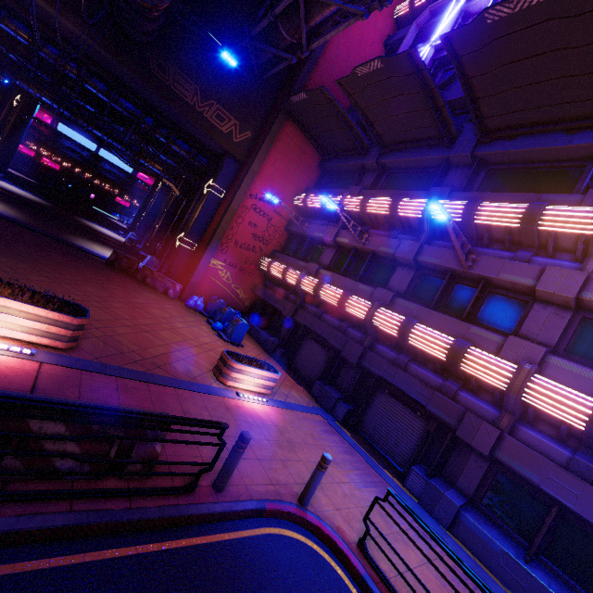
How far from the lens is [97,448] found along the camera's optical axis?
13.5 ft

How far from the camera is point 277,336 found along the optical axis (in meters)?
16.7

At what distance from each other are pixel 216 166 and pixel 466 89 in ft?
49.8

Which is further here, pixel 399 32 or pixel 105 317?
pixel 399 32

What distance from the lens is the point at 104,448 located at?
4.18m

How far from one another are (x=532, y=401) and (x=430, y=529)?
15.0 ft

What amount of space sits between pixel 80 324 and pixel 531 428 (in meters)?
11.5

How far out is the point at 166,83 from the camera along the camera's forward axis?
1544cm

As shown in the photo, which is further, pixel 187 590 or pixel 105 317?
pixel 105 317

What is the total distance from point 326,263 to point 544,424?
1092 cm

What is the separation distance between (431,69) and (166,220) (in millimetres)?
21514

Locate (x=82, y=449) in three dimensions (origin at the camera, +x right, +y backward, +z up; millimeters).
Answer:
(-2899, -4008, -2073)

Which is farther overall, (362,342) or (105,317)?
(362,342)

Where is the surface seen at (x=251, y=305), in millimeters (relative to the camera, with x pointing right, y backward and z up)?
(-3027, -19969, -593)

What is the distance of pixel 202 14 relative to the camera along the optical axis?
51.4 feet

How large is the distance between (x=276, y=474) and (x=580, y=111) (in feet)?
43.6

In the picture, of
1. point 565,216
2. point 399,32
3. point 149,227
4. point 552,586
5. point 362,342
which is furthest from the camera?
point 149,227

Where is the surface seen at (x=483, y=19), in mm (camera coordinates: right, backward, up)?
(5082, -8070, 7528)

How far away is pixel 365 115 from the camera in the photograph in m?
14.1

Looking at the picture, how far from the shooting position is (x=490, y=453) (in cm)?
784

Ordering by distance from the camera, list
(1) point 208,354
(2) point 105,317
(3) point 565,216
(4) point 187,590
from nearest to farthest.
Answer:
(4) point 187,590 → (3) point 565,216 → (2) point 105,317 → (1) point 208,354

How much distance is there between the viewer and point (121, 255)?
1684 centimetres

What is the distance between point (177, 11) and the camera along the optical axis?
1378 centimetres
